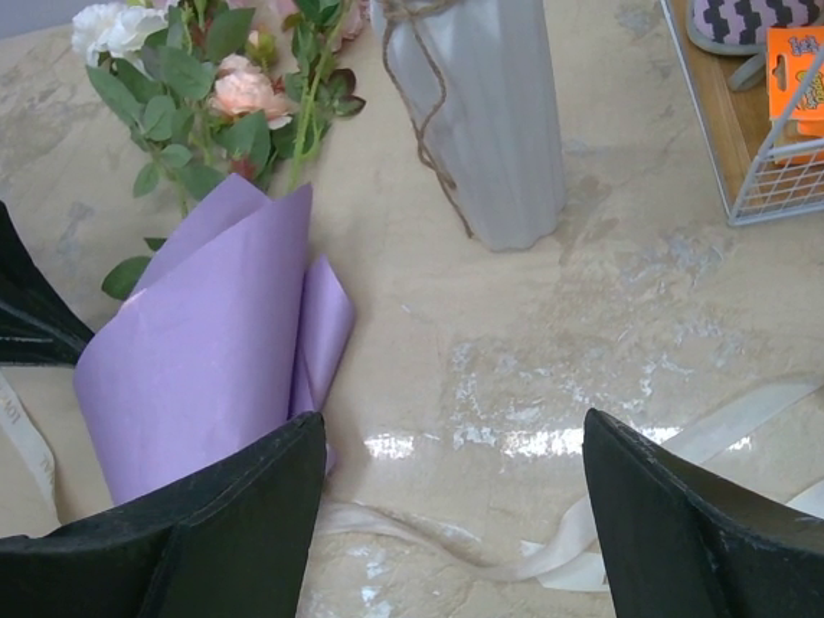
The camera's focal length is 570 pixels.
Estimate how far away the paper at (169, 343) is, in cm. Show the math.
Real size ≈ 18.9 cm
Edges: (75, 386), (331, 271)
Size in the image = sqrt((331 - 75)^2 + (386 - 271)^2) = 281 px
Distance from the camera = focal length * real size / size in the image = 570 * 18.9 / 281 = 38.3 cm
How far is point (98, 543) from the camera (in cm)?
6.1
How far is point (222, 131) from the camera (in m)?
0.450
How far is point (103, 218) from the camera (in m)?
0.525
